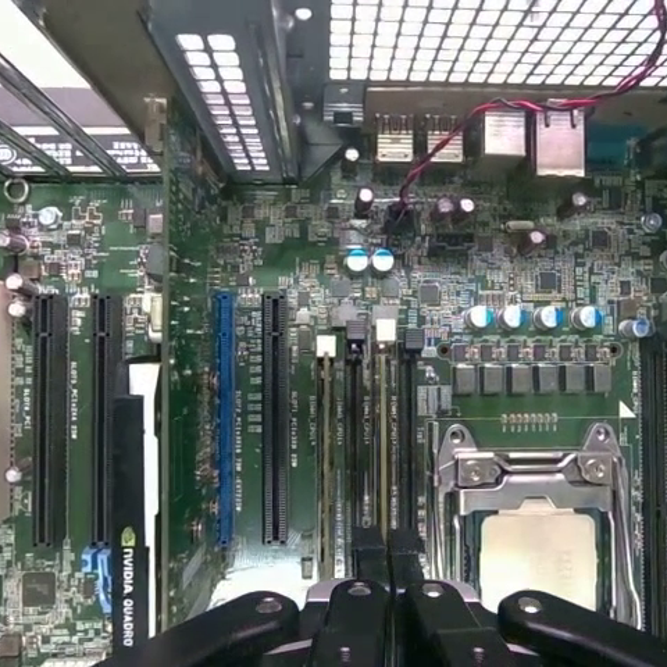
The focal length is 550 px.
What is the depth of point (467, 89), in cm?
17.5
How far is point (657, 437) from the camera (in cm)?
20.8
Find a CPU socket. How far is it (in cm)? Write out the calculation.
Location: (539, 544)
Endpoints: (431, 526), (629, 524)
Apparent span = sqrt((629 - 431)^2 + (526 - 524)^2) = 198 px
Physical span: about 7.4 cm
Distance from the camera = focal length * physical span / apparent span = 550 * 7.4 / 198 = 20.6 cm
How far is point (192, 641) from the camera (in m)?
0.088
